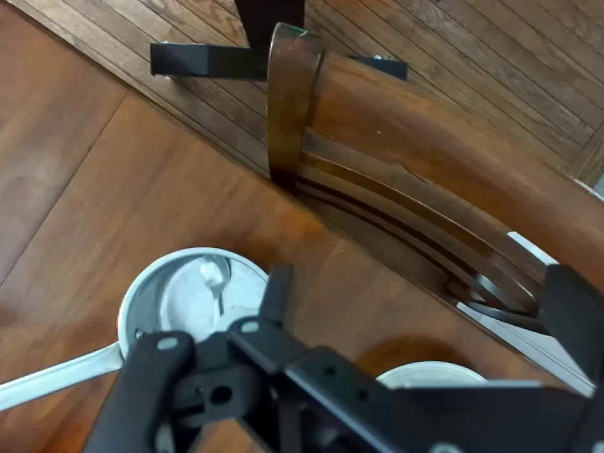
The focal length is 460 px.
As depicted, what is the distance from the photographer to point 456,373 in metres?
0.494

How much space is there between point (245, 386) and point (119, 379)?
3.0 cm

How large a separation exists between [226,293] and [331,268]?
0.117 m

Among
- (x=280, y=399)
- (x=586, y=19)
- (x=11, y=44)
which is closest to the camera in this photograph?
(x=280, y=399)

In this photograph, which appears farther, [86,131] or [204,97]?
[204,97]

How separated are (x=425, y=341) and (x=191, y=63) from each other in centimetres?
105.3

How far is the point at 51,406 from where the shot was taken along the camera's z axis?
519 millimetres

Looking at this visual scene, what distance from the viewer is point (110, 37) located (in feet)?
4.410

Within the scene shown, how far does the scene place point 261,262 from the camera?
0.512m

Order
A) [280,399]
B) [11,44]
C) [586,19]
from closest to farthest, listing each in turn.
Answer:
1. [280,399]
2. [11,44]
3. [586,19]

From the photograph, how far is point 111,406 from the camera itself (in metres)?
0.090

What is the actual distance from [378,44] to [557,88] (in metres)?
0.544

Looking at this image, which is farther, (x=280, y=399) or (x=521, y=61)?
(x=521, y=61)

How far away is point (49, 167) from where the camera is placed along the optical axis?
0.501 m

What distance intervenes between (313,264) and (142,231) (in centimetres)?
18.7

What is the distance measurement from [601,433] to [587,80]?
154.9 cm

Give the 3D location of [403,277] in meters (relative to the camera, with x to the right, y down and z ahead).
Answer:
(0.115, 0.058, 0.513)

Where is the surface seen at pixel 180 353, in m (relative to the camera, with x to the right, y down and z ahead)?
(-0.027, 0.028, 0.105)

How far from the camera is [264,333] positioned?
11.4cm

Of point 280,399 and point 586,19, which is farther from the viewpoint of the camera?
point 586,19

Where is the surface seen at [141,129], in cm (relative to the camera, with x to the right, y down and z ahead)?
(-16.8, -10.1, 49.7)

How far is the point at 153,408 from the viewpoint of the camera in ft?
0.290

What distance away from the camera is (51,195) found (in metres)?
0.503
